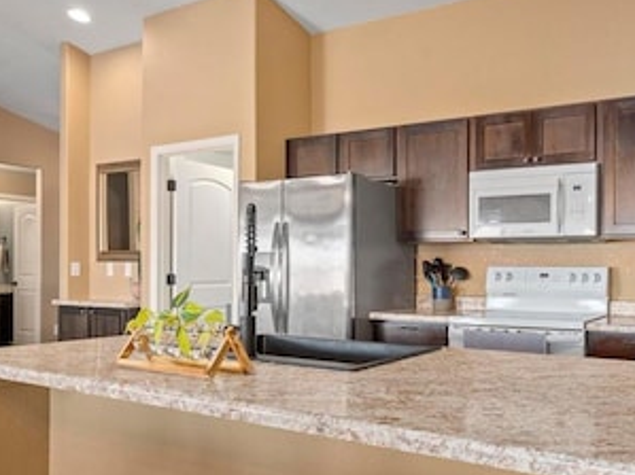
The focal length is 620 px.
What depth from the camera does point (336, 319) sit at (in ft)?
12.3

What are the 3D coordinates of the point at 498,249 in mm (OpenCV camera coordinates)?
(1200, 82, 3931)

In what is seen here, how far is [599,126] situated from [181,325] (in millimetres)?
2705

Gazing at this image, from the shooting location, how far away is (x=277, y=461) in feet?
5.38

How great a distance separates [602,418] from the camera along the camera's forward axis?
0.99 metres

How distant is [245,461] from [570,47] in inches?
128

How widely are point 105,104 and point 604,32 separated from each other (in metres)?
4.32

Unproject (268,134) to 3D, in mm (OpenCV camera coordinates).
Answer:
(-302, -691, 4426)

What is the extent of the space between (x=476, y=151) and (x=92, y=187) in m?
3.80

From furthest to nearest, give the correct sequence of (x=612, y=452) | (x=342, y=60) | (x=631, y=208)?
1. (x=342, y=60)
2. (x=631, y=208)
3. (x=612, y=452)

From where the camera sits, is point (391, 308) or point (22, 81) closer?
point (391, 308)

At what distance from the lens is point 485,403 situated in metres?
1.13

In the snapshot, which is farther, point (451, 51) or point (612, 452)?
point (451, 51)

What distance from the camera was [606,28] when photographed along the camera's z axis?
3.63 metres

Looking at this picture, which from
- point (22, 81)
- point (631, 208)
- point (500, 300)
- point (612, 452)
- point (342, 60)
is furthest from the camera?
point (22, 81)

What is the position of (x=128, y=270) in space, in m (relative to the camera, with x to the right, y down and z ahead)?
(-1.64, 0.32, 5.80)

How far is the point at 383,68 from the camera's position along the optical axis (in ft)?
14.7

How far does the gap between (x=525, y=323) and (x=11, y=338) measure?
7595mm

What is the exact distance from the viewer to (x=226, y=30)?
4.53 metres

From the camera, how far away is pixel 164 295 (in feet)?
15.9

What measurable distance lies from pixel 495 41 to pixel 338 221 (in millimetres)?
1609

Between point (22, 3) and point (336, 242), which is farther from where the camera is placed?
point (22, 3)

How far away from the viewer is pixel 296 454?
160 cm
